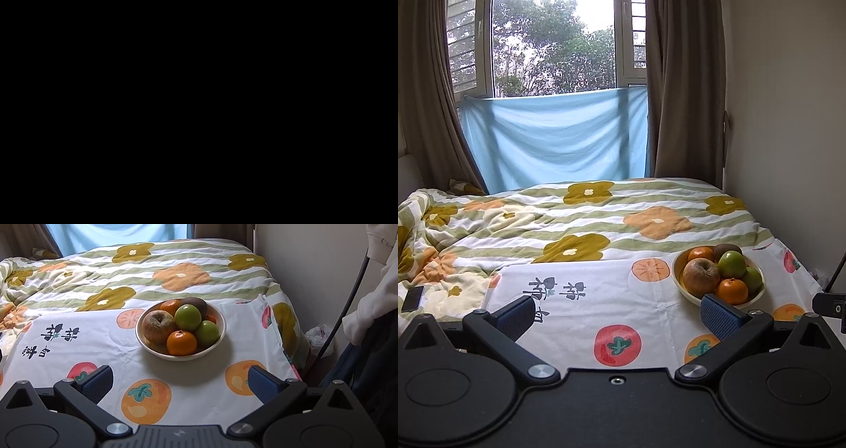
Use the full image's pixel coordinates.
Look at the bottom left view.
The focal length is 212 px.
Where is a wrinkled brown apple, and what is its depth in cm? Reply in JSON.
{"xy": [158, 327], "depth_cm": 42.2}
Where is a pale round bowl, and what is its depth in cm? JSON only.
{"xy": [215, 316], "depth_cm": 49.8}
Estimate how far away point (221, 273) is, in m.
1.086
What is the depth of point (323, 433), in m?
0.046
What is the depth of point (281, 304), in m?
0.793
